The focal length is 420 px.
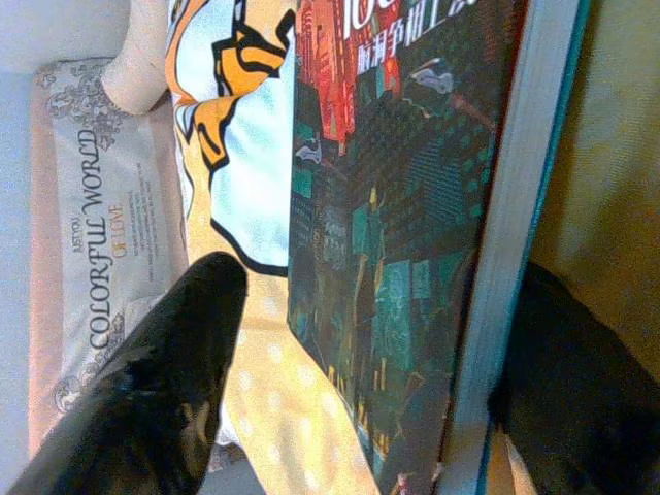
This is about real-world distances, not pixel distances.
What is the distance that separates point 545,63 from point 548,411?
0.054 m

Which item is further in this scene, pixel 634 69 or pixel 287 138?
pixel 287 138

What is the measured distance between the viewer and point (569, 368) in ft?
0.218

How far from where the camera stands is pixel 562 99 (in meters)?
0.061

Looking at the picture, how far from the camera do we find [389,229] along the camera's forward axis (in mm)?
94

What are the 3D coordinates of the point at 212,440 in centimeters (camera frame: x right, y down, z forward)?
(-2.0, 3.2, 6.8)

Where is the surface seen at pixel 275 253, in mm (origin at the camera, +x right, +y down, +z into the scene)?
(-27, 4, 199)

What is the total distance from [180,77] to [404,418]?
0.947 feet

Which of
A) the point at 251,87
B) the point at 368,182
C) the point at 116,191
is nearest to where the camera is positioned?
the point at 368,182

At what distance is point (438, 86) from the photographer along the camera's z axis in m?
0.073

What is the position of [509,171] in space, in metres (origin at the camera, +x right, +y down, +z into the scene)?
(0.027, -0.011, 0.063)

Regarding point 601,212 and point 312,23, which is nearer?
point 601,212

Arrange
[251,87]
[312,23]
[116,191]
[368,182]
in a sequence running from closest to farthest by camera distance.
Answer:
[368,182] < [312,23] < [251,87] < [116,191]

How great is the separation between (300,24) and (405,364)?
0.132m

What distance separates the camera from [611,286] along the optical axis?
82mm

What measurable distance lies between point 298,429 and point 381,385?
94 millimetres

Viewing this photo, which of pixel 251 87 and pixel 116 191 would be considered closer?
pixel 251 87

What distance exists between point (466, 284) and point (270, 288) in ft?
0.482

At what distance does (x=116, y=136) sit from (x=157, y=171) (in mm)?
116

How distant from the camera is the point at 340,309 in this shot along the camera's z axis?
13.7cm

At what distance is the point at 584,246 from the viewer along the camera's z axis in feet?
0.276

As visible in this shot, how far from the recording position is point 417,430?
0.086 metres

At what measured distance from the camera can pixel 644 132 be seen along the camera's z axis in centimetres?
7.4
